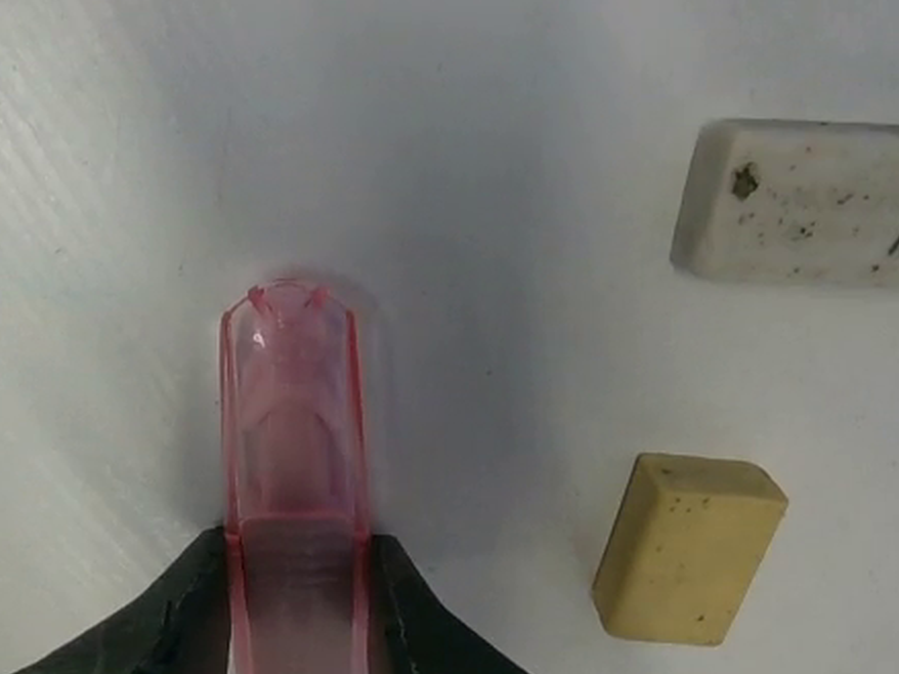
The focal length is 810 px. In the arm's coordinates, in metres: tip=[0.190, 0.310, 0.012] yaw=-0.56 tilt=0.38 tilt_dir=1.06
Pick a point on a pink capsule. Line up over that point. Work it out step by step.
Pink capsule: pixel (295, 455)
Spot straight below the gripper: (299, 552)
Offset right in the picture ≈ 0.001 m
Offset up in the picture ≈ 0.025 m
Picture right, in the arm's axes = (cos(yaw), sin(yaw)) = (cos(-0.56), sin(-0.56)) = (0.847, -0.531)
Picture up, in the arm's axes = (-sin(yaw), cos(yaw)) = (0.531, 0.847)
Move = offset right * picture right + offset up * picture up = 0.001 * (0.847, -0.531) + 0.025 * (0.531, 0.847) = (0.014, 0.021) m
New position = tip + move = (0.190, 0.310) + (0.014, 0.021) = (0.204, 0.331) m
Distance to move = sqrt(0.014^2 + 0.021^2) = 0.025 m
Already lined up (within 0.02 m)? 0.025 >= 0.02, so no
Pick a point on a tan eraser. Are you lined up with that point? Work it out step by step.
Tan eraser: pixel (689, 545)
Spot straight below the gripper: (299, 552)
Offset right in the picture ≈ 0.066 m
Offset up in the picture ≈ 0.010 m
Picture right, in the arm's axes = (cos(yaw), sin(yaw)) = (cos(-0.56), sin(-0.56)) = (0.847, -0.531)
Picture up, in the arm's axes = (-sin(yaw), cos(yaw)) = (0.531, 0.847)
Move = offset right * picture right + offset up * picture up = 0.066 * (0.847, -0.531) + 0.010 * (0.531, 0.847) = (0.061, -0.027) m
New position = tip + move = (0.190, 0.310) + (0.061, -0.027) = (0.251, 0.283) m
Distance to move = sqrt(0.061^2 + (-0.027)^2) = 0.067 m
Lined up (within 0.02 m)? 0.067 >= 0.02, so no
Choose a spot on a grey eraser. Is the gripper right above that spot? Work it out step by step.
Grey eraser: pixel (826, 203)
Spot straight below the gripper: (299, 552)
Offset right in the picture ≈ 0.072 m
Offset up in the picture ≈ 0.066 m
Picture right, in the arm's axes = (cos(yaw), sin(yaw)) = (cos(-0.56), sin(-0.56)) = (0.847, -0.531)
Picture up, in the arm's axes = (-sin(yaw), cos(yaw)) = (0.531, 0.847)
Move = offset right * picture right + offset up * picture up = 0.072 * (0.847, -0.531) + 0.066 * (0.531, 0.847) = (0.096, 0.018) m
New position = tip + move = (0.190, 0.310) + (0.096, 0.018) = (0.286, 0.328) m
Distance to move = sqrt(0.096^2 + 0.018^2) = 0.098 m
Lined up (within 0.02 m)? 0.098 >= 0.02, so no
